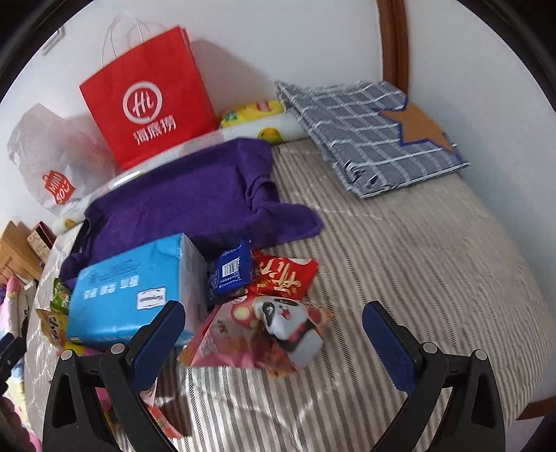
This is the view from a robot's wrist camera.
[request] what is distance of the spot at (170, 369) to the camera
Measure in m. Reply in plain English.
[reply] I'd say 0.150 m.
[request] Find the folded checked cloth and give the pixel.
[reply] (365, 132)
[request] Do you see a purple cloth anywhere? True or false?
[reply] True
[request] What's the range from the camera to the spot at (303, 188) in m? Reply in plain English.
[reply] Roughly 0.270 m.
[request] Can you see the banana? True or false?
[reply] False
